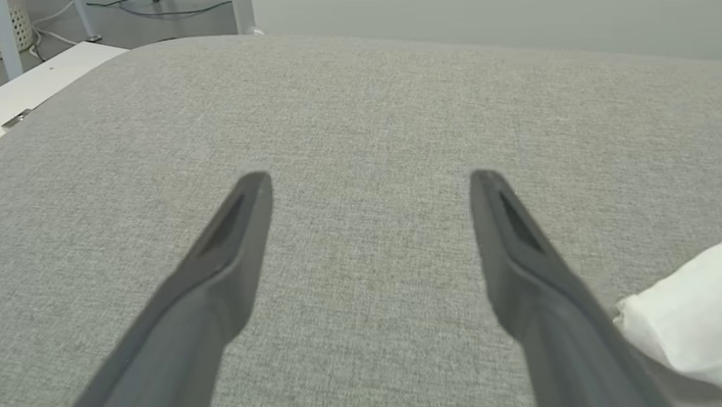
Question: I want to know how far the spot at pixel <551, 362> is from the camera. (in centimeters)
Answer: 7.1

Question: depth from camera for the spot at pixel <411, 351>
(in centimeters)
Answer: 19.0

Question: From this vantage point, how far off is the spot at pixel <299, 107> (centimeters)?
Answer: 31.2

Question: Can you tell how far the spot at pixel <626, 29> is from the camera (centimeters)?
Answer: 57.7

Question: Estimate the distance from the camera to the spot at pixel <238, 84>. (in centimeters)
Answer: 34.5

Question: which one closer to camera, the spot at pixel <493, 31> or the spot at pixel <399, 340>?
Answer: spot at pixel <399, 340>

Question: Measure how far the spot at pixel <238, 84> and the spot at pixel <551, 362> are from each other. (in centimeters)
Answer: 31.5

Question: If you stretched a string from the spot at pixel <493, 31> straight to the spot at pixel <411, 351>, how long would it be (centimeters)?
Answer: 52.5

